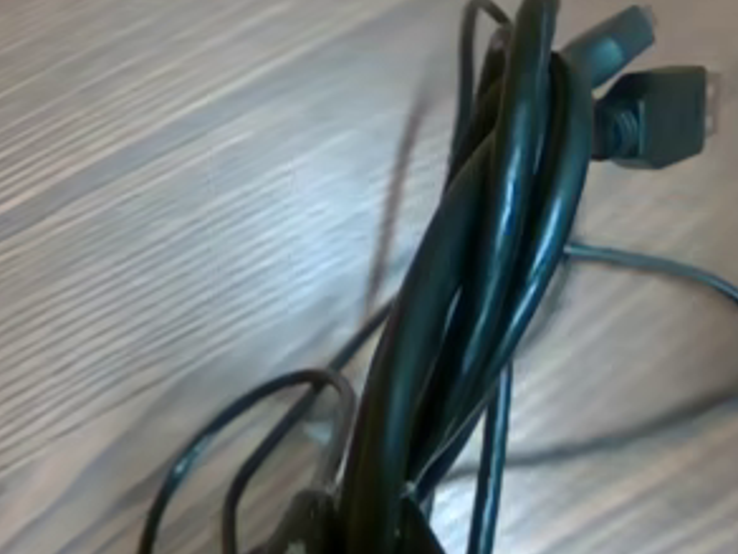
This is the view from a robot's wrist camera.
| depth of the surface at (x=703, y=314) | 13.4 in |
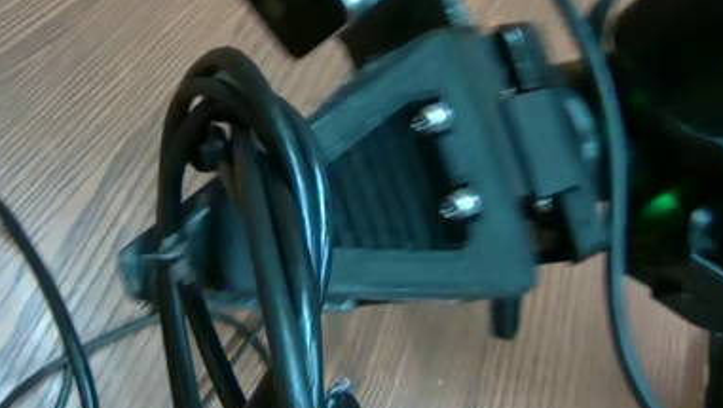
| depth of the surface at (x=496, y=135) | 5.9 in |
